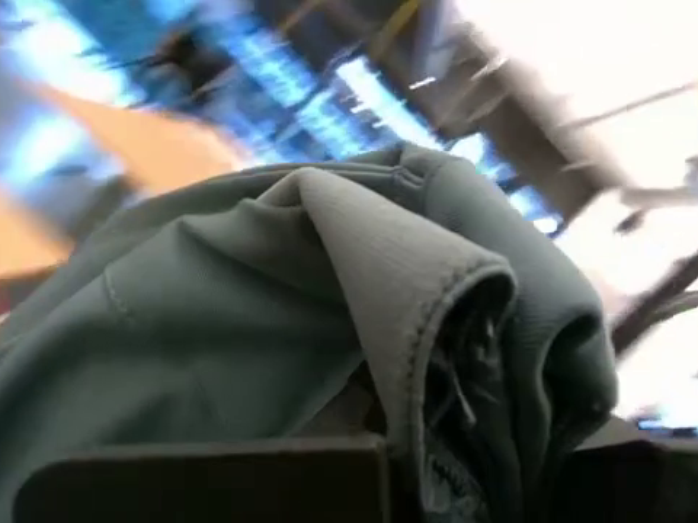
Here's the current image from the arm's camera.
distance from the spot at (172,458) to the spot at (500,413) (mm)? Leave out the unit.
47

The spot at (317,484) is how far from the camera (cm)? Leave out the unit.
3.6

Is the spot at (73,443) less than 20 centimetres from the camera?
Yep

